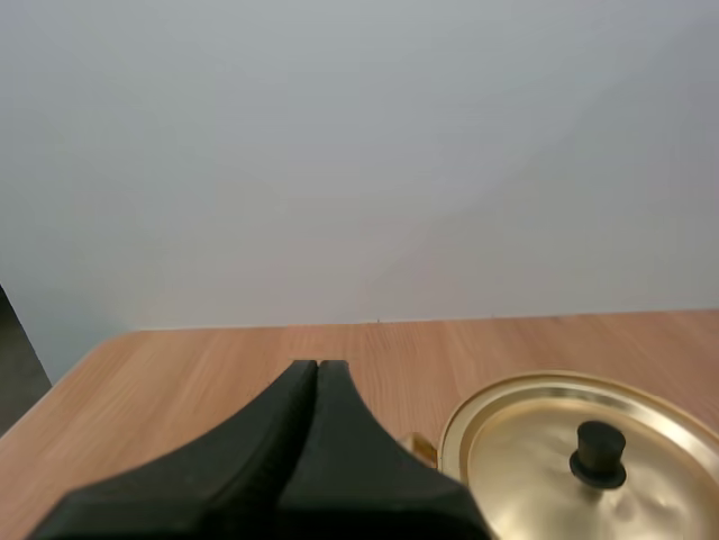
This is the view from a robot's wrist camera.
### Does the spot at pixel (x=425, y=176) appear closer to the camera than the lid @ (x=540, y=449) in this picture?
no

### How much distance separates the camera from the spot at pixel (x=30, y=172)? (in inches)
17.5 in

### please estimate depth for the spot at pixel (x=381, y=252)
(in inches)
19.4 in

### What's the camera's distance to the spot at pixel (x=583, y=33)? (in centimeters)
38.6 cm

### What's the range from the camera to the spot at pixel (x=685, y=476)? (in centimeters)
23.6 cm

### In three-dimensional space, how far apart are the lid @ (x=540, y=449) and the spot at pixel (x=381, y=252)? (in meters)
0.282 m

